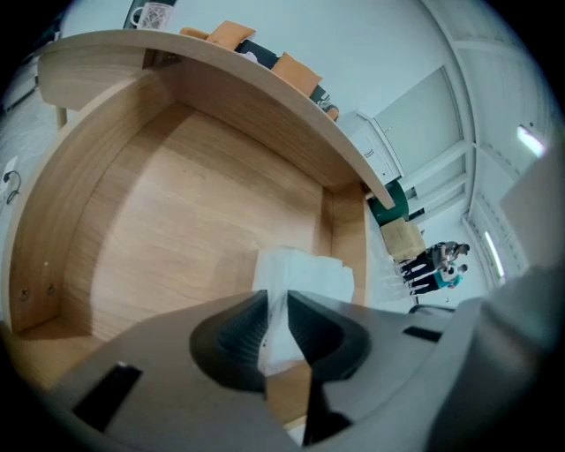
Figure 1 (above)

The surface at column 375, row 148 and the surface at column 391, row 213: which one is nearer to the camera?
the surface at column 375, row 148
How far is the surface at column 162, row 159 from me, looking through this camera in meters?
0.11 metres
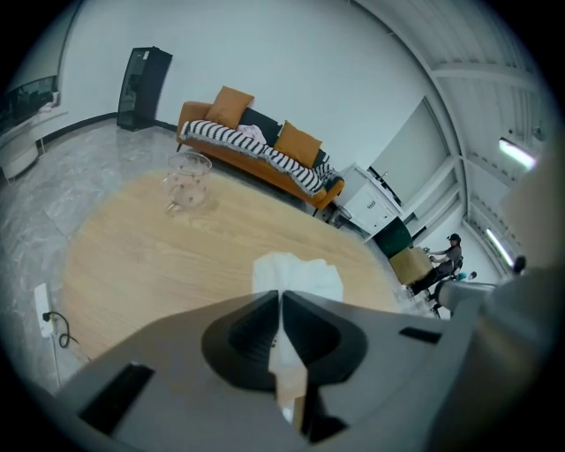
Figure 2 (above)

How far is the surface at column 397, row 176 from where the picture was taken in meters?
1.89 metres
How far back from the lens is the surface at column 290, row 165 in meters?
1.19 metres
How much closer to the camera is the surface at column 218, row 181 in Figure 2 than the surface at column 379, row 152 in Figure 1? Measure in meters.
0.91 metres
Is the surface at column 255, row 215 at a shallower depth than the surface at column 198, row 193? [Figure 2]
no
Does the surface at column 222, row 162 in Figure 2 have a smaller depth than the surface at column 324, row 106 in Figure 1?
no
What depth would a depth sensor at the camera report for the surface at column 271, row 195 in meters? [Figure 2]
1.42 metres
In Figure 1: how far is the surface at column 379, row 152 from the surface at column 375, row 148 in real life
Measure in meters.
0.08 metres
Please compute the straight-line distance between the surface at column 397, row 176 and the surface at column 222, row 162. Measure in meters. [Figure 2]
2.84 metres
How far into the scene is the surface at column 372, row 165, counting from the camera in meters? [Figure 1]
1.44 metres
